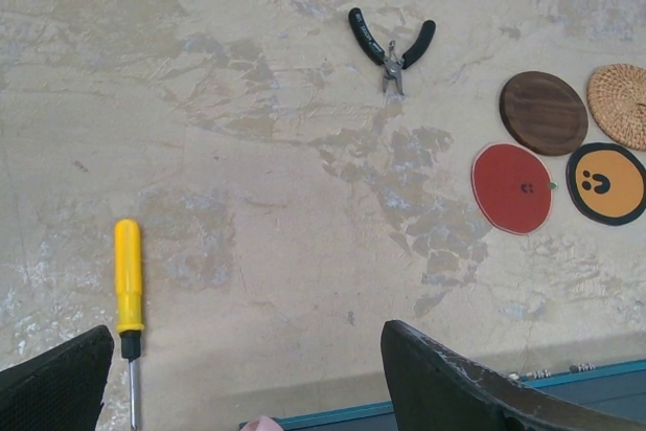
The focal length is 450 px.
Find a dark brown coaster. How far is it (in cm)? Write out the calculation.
Position in the image: (541, 105)
Endpoints: (502, 88), (584, 137)
Apparent size = √((584 - 502)² + (137 - 88)²) = 96 px
True size ≈ 9.0 cm
Distance = focal length · true size / apparent size = 450 · 9.0 / 96 = 42.2 cm
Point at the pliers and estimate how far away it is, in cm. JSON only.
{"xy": [385, 60], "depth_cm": 40.8}
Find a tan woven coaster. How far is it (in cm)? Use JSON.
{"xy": [630, 99], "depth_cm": 44.4}
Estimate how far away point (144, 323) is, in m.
0.322
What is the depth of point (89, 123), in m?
0.356
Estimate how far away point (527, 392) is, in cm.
8.7
